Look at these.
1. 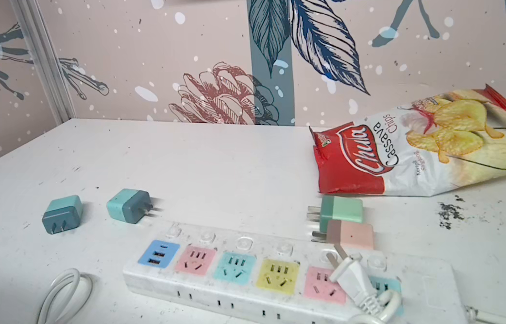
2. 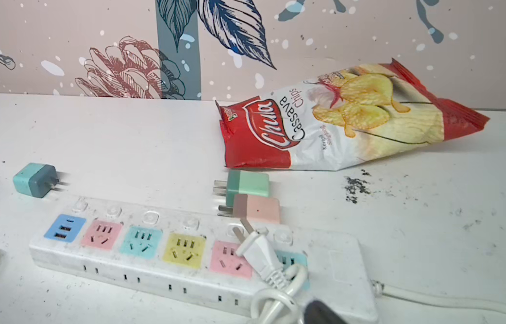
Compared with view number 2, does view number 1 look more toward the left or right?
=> left
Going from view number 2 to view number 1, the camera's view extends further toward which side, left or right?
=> left
